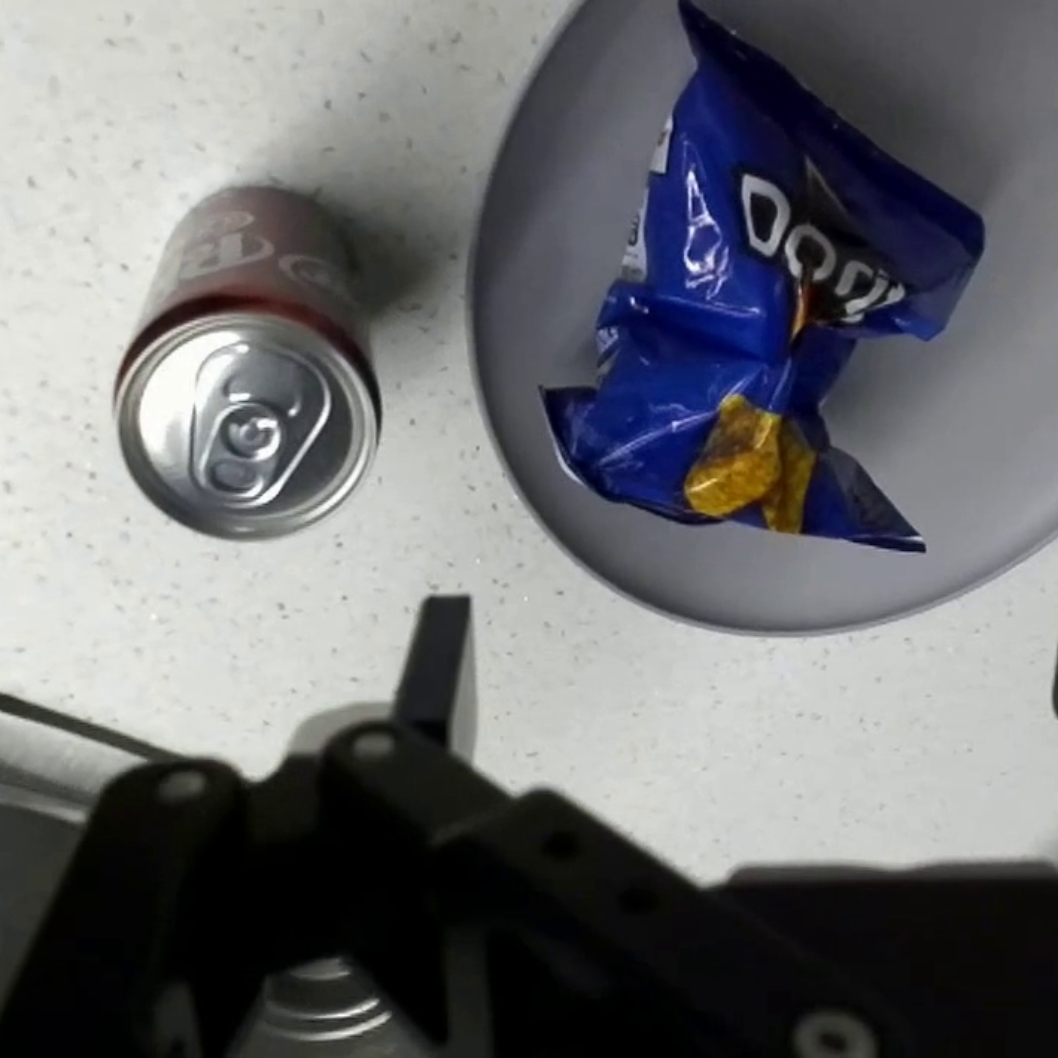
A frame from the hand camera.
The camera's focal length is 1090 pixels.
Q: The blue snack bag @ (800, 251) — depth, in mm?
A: 273mm
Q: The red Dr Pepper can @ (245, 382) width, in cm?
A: 5.1cm
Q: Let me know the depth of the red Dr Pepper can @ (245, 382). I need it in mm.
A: 227mm
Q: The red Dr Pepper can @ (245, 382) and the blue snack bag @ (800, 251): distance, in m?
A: 0.139m
